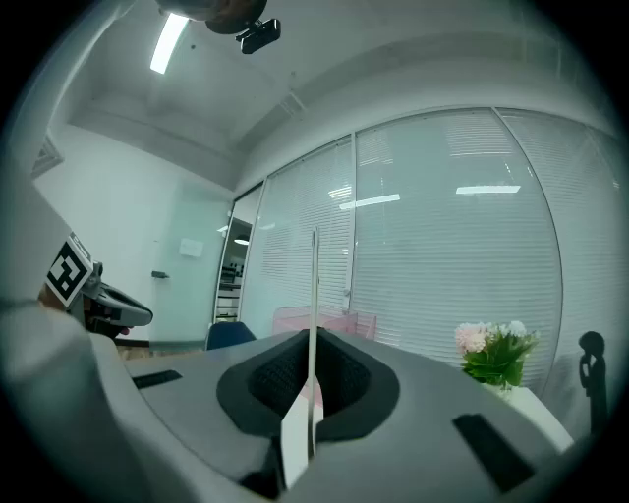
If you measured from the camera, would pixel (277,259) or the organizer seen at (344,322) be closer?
The closer one is the organizer seen at (344,322).
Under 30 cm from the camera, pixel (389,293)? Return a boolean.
false
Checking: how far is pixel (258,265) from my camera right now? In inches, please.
Approximately 51.8 in.
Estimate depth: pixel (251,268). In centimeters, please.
The depth is 138.1 cm.
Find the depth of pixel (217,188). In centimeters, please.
The depth is 202.7 cm.
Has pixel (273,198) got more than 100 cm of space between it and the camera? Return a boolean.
true
